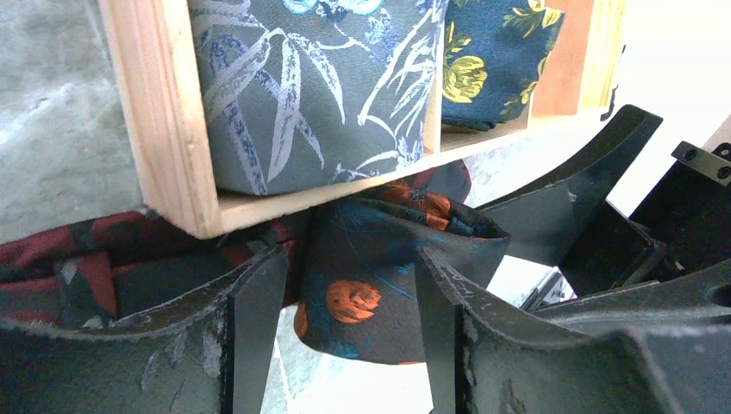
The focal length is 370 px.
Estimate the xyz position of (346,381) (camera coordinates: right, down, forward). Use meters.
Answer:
(-0.012, 0.113, 0.244)

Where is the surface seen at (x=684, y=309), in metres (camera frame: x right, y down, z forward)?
(0.105, 0.033, 0.121)

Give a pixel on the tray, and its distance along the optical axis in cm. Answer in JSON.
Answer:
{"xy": [164, 129], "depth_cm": 9.9}

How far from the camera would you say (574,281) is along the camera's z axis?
215 millimetres

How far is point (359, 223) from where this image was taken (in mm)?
152

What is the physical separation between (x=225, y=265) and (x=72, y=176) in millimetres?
59

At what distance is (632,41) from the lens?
55.5 cm

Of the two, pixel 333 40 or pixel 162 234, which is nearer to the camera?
pixel 333 40

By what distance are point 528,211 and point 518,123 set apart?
0.250ft

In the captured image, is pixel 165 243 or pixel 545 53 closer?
pixel 165 243

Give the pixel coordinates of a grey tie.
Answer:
(319, 96)

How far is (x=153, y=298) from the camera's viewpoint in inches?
5.08

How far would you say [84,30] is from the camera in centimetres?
11.1

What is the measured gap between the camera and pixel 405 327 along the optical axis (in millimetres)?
162

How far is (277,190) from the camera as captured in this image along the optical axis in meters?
0.109

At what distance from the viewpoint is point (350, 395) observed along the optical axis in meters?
0.251

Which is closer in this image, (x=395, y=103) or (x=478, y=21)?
(x=395, y=103)

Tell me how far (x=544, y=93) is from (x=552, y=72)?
1.8 cm

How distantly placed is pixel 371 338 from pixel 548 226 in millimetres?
121

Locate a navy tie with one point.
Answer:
(496, 59)
